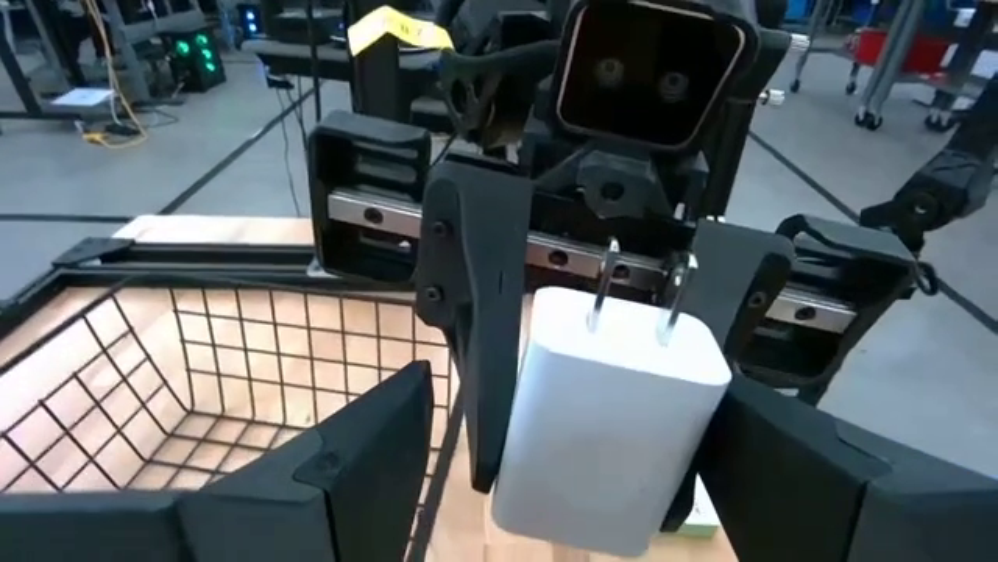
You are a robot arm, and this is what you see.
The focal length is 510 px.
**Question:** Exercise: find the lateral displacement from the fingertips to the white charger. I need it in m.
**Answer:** 0.009 m to the right.

